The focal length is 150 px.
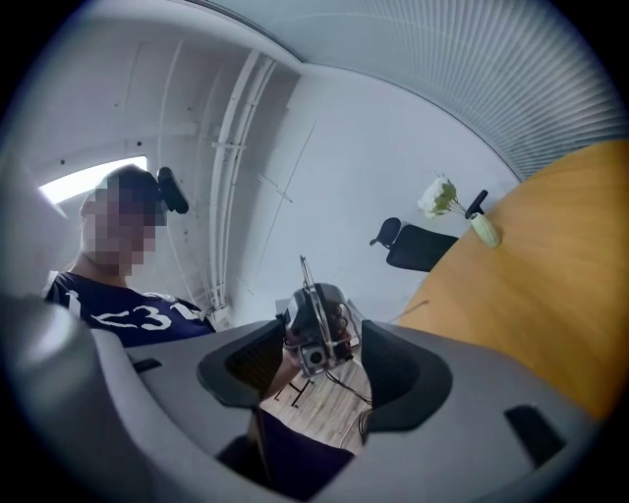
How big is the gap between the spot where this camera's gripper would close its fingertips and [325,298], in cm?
5.4

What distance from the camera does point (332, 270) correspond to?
1.709m

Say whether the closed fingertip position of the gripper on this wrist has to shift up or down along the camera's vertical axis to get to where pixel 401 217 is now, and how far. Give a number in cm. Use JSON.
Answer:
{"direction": "up", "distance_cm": 31.5}

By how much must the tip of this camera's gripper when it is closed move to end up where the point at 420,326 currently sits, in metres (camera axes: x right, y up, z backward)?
(0.361, -0.217, -0.312)

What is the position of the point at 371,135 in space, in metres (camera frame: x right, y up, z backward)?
(0.439, 0.925, -0.992)

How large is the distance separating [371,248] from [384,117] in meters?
1.141

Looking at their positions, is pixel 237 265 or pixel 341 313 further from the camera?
pixel 237 265

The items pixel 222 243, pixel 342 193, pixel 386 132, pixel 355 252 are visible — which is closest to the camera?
pixel 386 132

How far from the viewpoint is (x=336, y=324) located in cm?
17.1

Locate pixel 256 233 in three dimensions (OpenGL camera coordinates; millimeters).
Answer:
(-953, 239, -2181)

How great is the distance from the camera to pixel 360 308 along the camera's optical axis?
1.708m

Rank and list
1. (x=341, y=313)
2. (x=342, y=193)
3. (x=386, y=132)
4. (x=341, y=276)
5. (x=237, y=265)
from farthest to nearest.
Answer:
1. (x=237, y=265)
2. (x=341, y=276)
3. (x=342, y=193)
4. (x=386, y=132)
5. (x=341, y=313)

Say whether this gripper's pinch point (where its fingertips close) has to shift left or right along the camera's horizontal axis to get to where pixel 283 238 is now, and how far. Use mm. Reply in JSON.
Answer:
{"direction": "left", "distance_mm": 444}

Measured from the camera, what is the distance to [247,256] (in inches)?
100.62

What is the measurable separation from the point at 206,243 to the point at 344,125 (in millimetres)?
2885

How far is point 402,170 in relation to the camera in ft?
3.260

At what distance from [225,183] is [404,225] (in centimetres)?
195.5

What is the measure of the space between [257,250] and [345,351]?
2353 mm

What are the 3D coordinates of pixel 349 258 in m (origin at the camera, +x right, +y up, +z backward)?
(0.333, -0.106, -1.541)

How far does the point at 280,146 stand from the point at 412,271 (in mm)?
1904

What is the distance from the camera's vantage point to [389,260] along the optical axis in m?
0.910

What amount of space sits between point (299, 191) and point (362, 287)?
4.157 ft

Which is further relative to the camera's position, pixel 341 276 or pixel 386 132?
pixel 341 276

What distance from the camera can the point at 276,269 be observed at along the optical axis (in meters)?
2.229

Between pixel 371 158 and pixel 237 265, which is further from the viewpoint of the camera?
pixel 237 265

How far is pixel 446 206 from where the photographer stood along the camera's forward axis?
1.168 feet

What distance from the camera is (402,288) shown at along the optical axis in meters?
1.361
